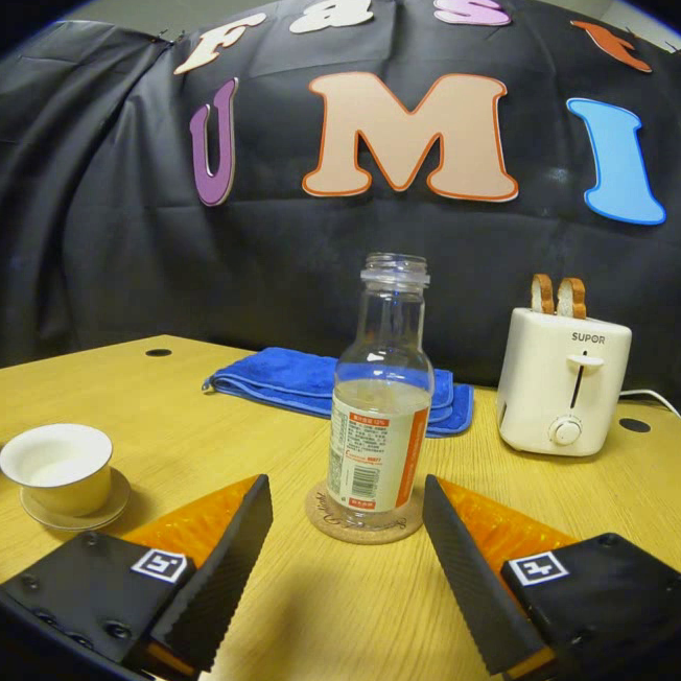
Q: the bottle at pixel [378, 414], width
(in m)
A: 0.054
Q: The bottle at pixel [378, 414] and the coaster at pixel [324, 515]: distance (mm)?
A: 106
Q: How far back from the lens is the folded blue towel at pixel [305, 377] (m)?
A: 0.477
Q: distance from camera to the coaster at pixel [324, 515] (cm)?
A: 20.3
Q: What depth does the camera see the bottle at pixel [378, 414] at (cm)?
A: 17.1
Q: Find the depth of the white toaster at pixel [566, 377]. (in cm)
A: 27.6
